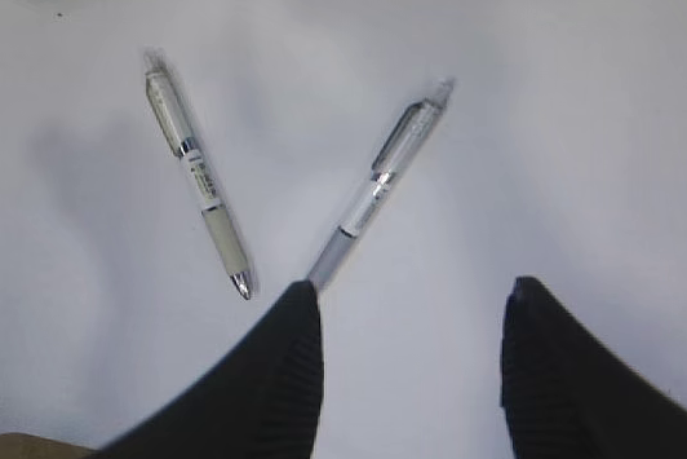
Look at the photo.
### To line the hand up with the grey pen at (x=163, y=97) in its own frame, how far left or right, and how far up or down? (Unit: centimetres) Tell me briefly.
You'd move 13.2 cm left and 4.0 cm down.

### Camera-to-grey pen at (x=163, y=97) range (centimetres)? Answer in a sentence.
The grey pen at (x=163, y=97) appears at a camera distance of 35.4 cm.

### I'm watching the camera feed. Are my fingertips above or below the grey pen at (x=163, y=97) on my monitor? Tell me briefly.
The fingertips appear below the grey pen at (x=163, y=97) in the image.

